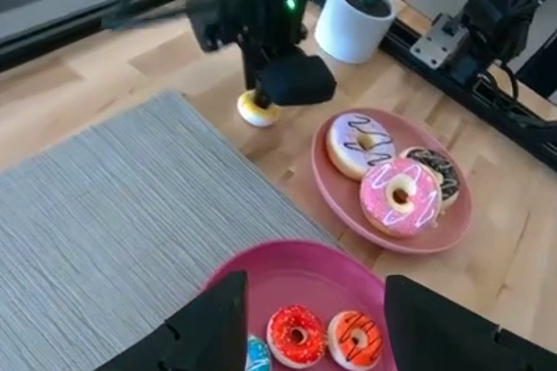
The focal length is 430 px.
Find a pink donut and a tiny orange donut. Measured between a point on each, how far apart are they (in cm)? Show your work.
Pink donut: pixel (399, 188), depth ≈ 44.7 cm
Tiny orange donut: pixel (354, 338), depth ≈ 36.0 cm
Difference across the image ≈ 14.6 cm
Depth difference = 44.7 - 36.0 = 8.7 cm
Total distance = sqrt(difference across the image^2 + depth difference^2) = sqrt(14.6^2 + 8.7^2) = 17.0 cm
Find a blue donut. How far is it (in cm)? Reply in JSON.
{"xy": [258, 357], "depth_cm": 32.3}
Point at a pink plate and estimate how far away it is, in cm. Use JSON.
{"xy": [302, 272], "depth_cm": 39.5}
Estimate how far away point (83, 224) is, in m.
0.360
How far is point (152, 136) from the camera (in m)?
0.433
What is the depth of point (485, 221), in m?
0.523
